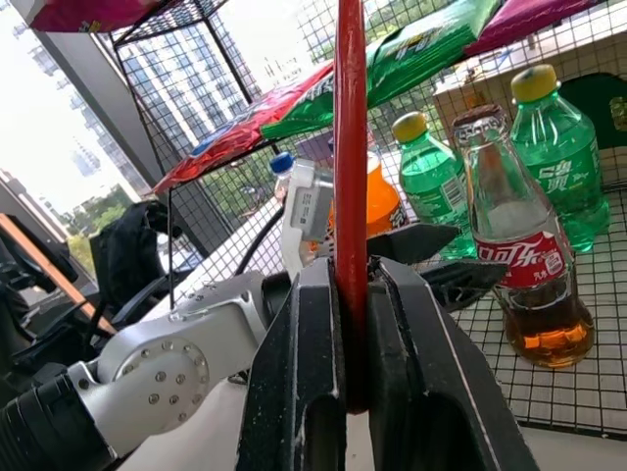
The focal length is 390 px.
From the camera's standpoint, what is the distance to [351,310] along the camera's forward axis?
0.078 meters

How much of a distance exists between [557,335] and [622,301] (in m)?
0.075

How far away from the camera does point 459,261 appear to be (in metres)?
0.204

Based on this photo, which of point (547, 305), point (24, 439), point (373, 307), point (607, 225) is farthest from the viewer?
point (607, 225)

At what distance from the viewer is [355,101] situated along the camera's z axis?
0.262 feet

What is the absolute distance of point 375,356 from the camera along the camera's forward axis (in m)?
0.067

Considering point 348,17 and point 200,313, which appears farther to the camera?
point 200,313

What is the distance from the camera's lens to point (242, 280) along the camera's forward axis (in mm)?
229

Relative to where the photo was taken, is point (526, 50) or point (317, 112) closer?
point (317, 112)

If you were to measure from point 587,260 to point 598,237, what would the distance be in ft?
0.098

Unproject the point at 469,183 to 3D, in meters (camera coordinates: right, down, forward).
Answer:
(0.099, -0.032, 0.237)

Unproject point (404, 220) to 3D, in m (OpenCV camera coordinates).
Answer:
(0.104, -0.017, 0.419)

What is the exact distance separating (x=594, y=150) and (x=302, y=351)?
321 mm

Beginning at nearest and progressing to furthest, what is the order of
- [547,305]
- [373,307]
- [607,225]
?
[373,307] < [547,305] < [607,225]

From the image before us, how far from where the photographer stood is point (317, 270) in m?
0.086

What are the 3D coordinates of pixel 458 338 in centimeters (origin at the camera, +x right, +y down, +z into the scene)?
(2.6, 1.8, 6.7)

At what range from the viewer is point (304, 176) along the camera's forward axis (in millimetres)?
221

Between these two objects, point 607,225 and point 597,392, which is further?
point 607,225

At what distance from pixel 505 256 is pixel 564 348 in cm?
8.0

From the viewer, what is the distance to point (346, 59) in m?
0.081

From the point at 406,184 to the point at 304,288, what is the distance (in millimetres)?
301

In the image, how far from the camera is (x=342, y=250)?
8.0cm
